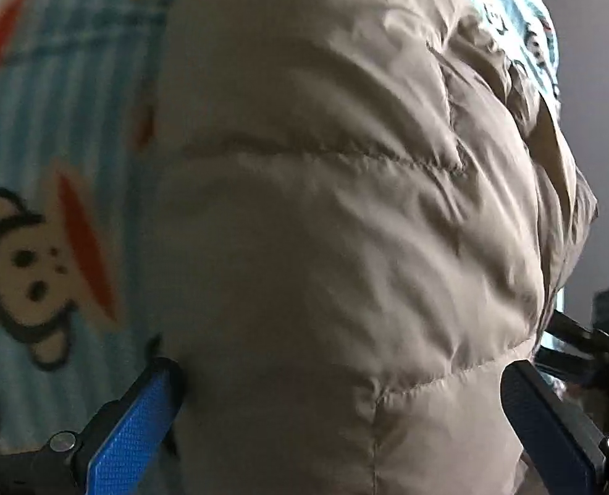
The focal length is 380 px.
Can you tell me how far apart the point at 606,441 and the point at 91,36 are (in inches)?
8.57

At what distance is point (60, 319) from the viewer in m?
0.13

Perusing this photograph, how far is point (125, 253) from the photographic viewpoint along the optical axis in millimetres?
145

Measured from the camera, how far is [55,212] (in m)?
0.13

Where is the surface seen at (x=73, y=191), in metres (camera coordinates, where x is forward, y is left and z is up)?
(0.132, 0.094, 0.023)

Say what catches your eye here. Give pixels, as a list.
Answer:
- beige puffer jacket [336,151]

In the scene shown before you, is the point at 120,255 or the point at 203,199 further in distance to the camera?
the point at 120,255

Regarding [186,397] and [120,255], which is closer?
[186,397]

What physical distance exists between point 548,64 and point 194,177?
0.59 meters

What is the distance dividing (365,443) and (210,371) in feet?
0.16

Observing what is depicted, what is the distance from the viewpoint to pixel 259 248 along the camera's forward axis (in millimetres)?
98

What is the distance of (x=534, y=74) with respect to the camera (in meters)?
0.43

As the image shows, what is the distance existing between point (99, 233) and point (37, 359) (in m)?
0.06

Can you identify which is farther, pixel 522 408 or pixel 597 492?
pixel 522 408

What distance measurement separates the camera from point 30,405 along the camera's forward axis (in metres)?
0.12

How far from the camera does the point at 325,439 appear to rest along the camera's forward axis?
9.4cm

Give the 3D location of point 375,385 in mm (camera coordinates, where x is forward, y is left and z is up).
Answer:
(93, -18, -36)

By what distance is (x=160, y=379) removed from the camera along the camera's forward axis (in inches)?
3.82
